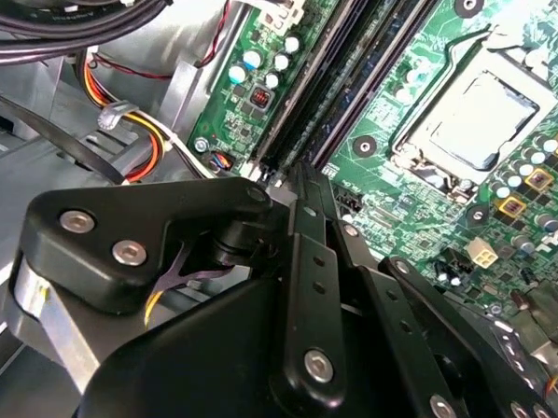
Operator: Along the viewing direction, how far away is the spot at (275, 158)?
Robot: 0.189 m
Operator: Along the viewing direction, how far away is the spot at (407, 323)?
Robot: 0.088 m
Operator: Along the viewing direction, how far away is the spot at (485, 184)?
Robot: 0.193 m
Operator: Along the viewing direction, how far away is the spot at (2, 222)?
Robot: 0.104 m
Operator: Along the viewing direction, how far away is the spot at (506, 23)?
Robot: 0.158 m
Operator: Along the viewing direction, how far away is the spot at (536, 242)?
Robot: 0.208 m
